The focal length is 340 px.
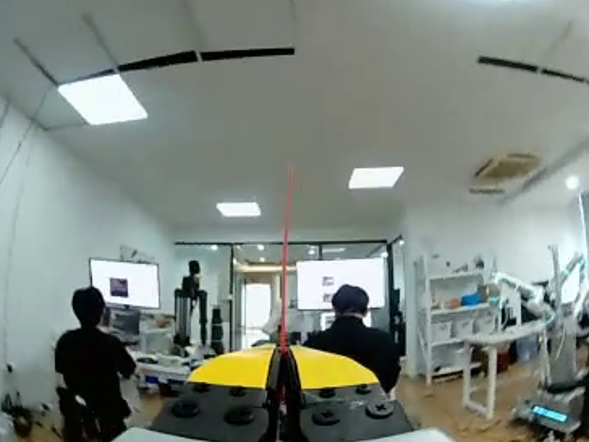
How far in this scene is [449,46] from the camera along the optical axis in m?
1.815

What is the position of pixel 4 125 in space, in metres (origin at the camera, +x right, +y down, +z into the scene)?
(-2.359, -0.735, 1.940)

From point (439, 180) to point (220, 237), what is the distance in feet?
11.273

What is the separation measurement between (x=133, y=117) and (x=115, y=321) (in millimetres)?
1672

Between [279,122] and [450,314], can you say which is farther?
[450,314]

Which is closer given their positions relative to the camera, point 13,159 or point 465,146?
point 13,159

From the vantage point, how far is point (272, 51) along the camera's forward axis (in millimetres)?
1913

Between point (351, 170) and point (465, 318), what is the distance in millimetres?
2634

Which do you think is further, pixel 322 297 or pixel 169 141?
pixel 169 141

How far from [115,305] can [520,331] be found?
3.584m

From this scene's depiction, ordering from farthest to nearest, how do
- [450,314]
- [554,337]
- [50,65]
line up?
1. [450,314]
2. [554,337]
3. [50,65]

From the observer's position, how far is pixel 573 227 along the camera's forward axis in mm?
4513

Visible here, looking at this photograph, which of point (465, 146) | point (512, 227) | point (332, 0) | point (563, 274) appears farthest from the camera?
point (512, 227)

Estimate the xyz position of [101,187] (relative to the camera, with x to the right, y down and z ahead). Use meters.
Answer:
(-2.354, -0.388, 3.672)

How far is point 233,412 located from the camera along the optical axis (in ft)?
0.213

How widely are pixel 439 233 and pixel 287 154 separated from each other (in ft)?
9.097

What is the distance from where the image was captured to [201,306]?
13.625 ft

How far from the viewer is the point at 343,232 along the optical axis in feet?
18.397

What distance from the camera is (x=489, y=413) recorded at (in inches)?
89.14

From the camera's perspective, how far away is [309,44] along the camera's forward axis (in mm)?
1875

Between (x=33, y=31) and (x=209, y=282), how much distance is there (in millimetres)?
4576

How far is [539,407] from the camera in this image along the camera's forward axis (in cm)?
177.3

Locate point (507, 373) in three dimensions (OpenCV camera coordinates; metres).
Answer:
(2.844, 2.072, 3.587)
